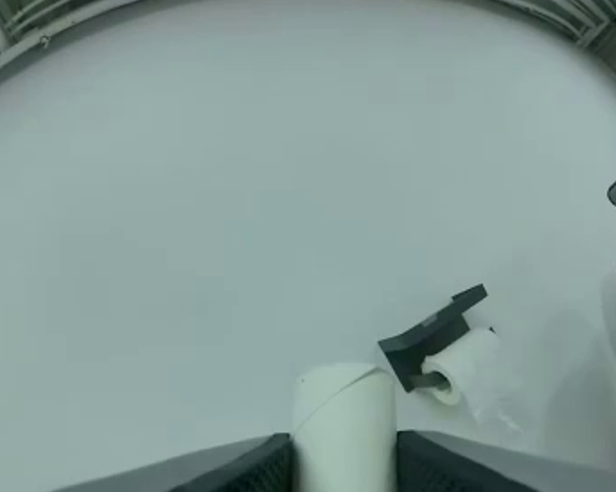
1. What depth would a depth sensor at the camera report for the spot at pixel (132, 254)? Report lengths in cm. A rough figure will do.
44 cm
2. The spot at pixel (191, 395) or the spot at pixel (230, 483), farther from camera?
the spot at pixel (191, 395)
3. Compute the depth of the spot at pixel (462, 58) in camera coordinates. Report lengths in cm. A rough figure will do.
88 cm
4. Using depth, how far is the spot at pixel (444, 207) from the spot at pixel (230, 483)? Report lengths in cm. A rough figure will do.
59 cm
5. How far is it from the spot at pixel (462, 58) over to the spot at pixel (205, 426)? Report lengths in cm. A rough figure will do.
137 cm
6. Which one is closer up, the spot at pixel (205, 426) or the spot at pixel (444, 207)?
the spot at pixel (205, 426)
